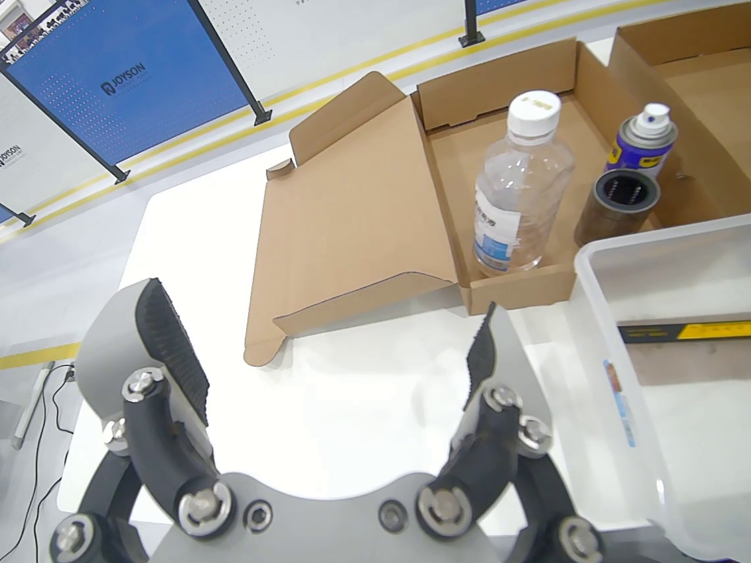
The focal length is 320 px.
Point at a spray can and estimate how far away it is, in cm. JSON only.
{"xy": [644, 142], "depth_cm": 25.0}
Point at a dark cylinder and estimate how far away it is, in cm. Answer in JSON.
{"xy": [617, 212], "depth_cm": 25.7}
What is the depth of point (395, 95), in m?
0.435
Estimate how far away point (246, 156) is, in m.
2.140
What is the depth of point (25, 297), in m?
2.315
